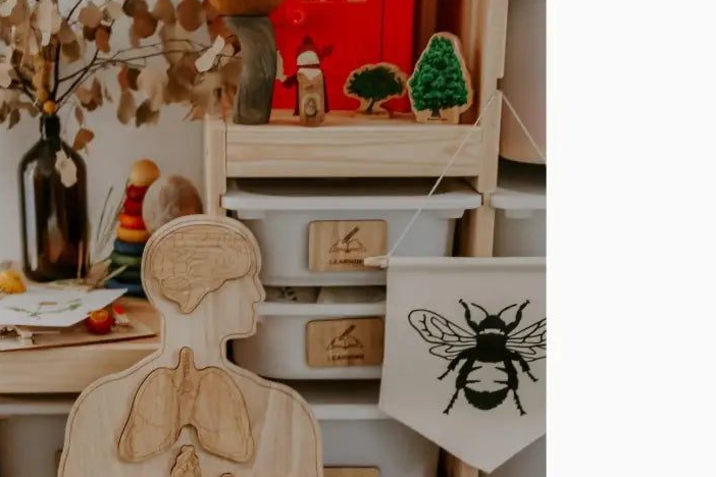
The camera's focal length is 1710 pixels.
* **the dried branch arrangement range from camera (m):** 1.94
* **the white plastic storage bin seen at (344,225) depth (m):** 1.90
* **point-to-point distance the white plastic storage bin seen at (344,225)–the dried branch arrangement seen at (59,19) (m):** 0.40
